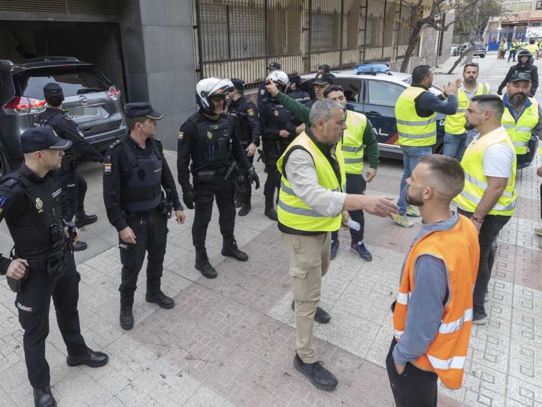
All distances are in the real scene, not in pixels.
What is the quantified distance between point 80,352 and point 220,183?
1.99 m

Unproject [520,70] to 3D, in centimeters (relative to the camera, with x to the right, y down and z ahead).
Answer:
(472, -251, 763)

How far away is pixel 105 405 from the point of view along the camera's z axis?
280 cm

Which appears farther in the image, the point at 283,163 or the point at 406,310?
the point at 283,163

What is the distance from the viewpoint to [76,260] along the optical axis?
15.2 feet

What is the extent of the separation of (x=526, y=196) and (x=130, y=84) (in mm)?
7233

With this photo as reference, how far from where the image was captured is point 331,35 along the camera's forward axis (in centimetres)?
1527

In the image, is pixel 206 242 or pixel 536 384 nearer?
pixel 536 384

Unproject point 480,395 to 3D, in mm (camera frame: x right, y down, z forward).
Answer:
(1445, 1322, 2779)

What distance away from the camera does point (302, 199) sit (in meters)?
2.55

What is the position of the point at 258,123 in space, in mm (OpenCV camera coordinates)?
(-170, -1116, 5715)

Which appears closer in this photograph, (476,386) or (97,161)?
(476,386)

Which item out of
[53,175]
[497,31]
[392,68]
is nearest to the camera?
[53,175]

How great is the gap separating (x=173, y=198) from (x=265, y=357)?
1.61 m

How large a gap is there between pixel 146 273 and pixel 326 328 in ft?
6.45

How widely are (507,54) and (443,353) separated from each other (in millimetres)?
57507

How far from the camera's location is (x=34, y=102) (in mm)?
5637

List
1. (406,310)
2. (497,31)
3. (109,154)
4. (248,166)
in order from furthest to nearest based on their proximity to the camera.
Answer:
(497,31) > (248,166) > (109,154) > (406,310)

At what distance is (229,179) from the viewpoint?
4339 millimetres

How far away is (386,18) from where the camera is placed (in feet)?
66.7

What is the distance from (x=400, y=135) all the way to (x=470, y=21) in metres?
29.4

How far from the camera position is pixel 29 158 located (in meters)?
2.50

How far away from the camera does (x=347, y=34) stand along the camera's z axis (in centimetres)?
1631
